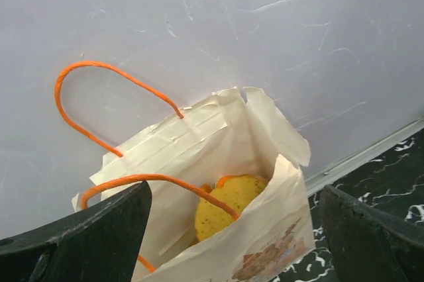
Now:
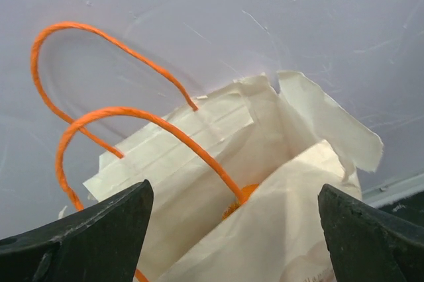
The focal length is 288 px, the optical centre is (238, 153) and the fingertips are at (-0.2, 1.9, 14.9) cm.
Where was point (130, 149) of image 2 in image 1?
[128, 149]
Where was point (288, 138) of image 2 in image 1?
[254, 138]
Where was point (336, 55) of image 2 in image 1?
[276, 73]
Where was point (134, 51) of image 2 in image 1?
[134, 77]
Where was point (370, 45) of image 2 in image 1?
[297, 64]
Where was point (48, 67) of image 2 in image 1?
[64, 95]
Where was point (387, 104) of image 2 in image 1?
[316, 105]
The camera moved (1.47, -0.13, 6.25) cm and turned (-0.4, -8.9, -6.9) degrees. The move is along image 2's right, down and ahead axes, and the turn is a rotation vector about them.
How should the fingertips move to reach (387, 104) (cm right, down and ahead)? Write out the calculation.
In image 1: (316, 105)
Lens distortion: small, but the shift is too small to rely on once the turn is undone
Estimated depth ≈ 29.8 cm
Right of the camera ≈ 15.7 cm
Down from the camera ≈ -5.1 cm
Offset = (right, down, depth) − fingertips = (15.7, -5.1, 29.8) − (-0.2, 1.9, 14.9) = (15.9, -7.0, 14.9) cm
Between the fingers? no
